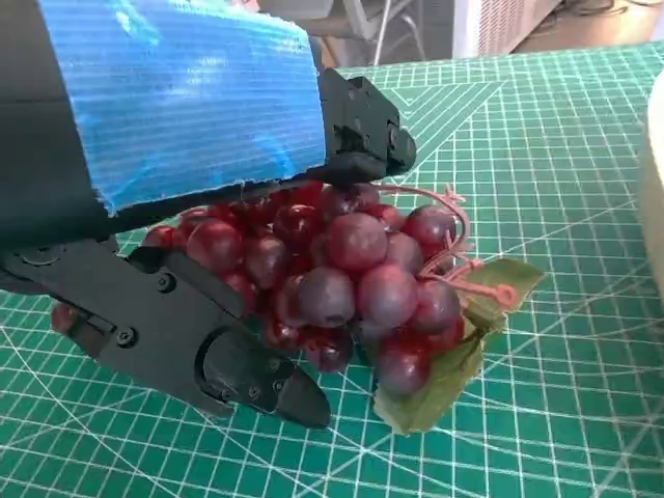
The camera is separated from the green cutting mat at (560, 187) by 0.195 m.
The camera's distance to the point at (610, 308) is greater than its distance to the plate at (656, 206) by 0.030 m.
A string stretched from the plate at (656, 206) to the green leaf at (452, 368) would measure 0.076 m.
